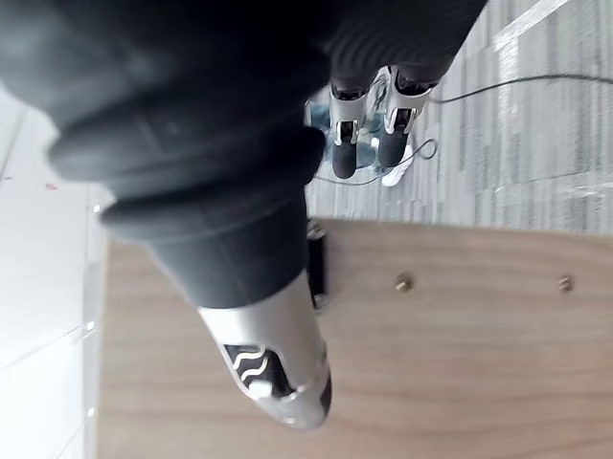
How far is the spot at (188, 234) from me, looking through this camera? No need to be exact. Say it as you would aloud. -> Two inches.
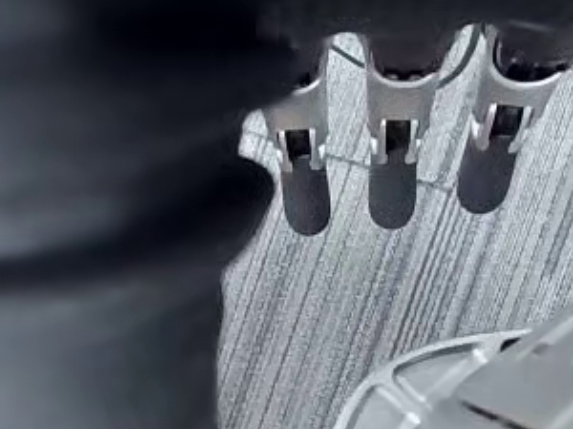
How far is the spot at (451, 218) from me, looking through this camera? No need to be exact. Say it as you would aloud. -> Twenty-four inches.
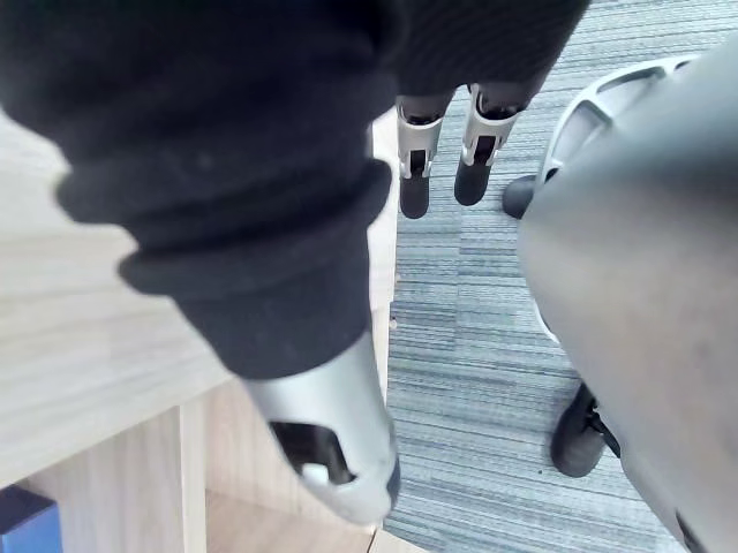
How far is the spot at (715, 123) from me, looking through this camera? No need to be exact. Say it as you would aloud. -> Five inches.
